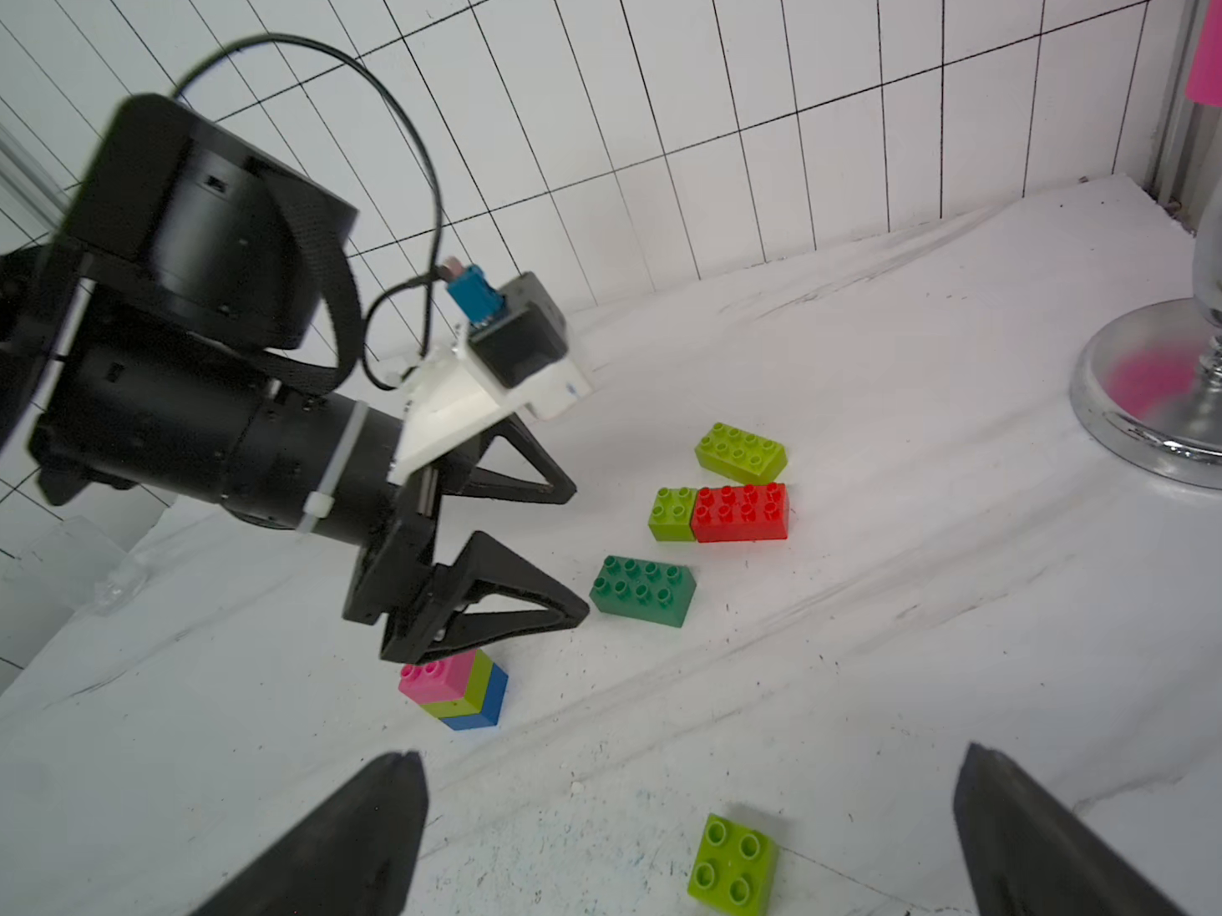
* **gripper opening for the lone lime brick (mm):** 35
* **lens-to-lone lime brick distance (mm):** 251
